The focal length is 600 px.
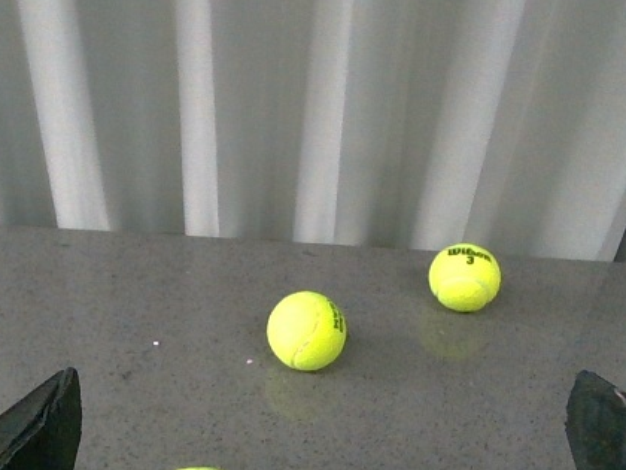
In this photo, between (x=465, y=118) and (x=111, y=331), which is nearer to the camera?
(x=111, y=331)

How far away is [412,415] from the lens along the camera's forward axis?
1.556ft

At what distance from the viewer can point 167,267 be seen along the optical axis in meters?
0.636

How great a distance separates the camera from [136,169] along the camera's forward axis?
27.19 inches

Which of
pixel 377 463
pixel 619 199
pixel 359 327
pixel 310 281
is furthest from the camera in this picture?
pixel 619 199

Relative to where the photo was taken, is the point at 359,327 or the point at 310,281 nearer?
the point at 359,327

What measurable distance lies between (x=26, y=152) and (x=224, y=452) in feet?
1.473

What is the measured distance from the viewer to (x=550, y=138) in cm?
68.1

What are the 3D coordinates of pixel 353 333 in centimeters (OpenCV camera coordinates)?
(3.8, 9.4, 56.5)

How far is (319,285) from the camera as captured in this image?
63.4 cm

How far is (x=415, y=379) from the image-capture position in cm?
51.5

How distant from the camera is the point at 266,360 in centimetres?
51.4

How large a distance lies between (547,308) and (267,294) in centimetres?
29.7

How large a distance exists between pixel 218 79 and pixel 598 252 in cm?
48.9

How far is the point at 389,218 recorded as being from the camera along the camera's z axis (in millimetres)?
728

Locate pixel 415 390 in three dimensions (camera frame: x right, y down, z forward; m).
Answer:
(0.085, 0.130, 0.501)

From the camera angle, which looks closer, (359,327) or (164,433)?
(164,433)

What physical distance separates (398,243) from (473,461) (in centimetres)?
34.3

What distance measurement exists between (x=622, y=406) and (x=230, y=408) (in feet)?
1.310

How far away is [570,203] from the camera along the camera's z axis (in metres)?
0.715

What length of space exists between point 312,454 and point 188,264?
0.287m

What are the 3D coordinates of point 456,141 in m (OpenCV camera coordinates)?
(0.155, -0.101, 0.665)

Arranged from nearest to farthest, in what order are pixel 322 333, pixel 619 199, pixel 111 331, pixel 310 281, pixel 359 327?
pixel 322 333, pixel 111 331, pixel 359 327, pixel 310 281, pixel 619 199
